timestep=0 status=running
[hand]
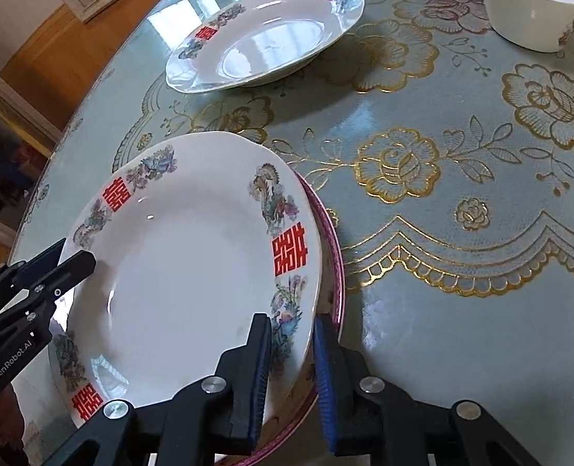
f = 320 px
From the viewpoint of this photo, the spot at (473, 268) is 14 centimetres away.
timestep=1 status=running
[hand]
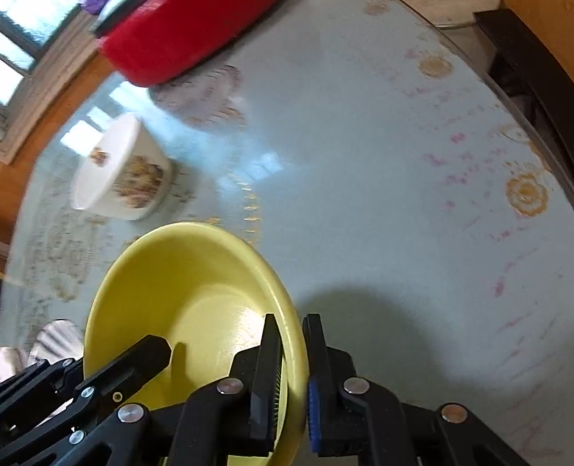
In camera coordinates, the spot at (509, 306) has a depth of 13 centimetres.
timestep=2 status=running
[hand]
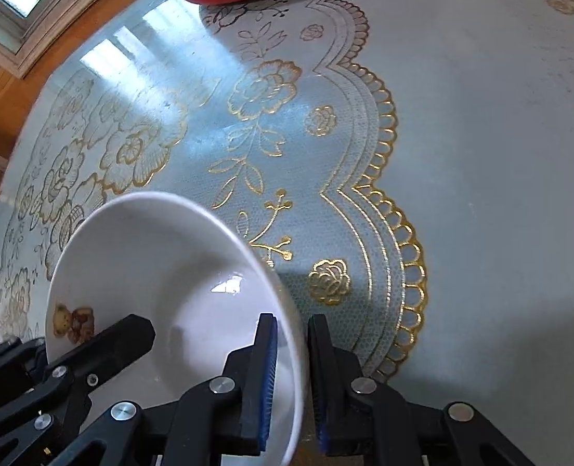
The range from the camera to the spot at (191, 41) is 28 centimetres.
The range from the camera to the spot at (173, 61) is 28 centimetres.
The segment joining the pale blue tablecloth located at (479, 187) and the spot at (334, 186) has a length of 7 centimetres.
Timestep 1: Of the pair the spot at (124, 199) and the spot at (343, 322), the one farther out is the spot at (124, 199).
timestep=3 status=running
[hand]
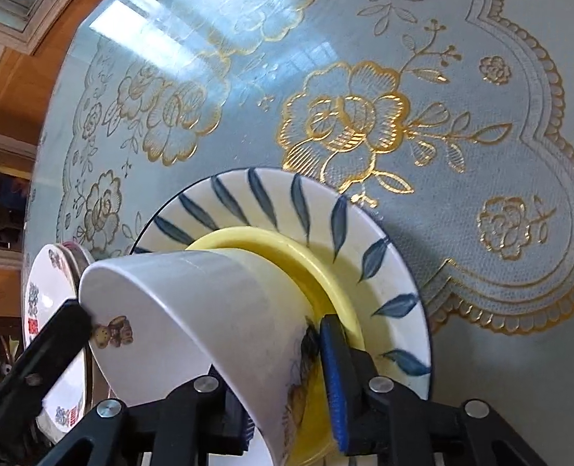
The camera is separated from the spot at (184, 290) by 8 centimetres.
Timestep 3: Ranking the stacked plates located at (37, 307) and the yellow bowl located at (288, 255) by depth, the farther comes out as the stacked plates.
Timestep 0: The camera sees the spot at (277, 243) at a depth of 14 centimetres.
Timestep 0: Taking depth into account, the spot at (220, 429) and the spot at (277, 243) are 9 centimetres apart.
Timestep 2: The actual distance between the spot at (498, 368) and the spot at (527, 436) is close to 4 centimetres.
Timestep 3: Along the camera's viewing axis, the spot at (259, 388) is 8 centimetres out.
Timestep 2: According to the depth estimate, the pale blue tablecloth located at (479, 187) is 13 centimetres from the camera.
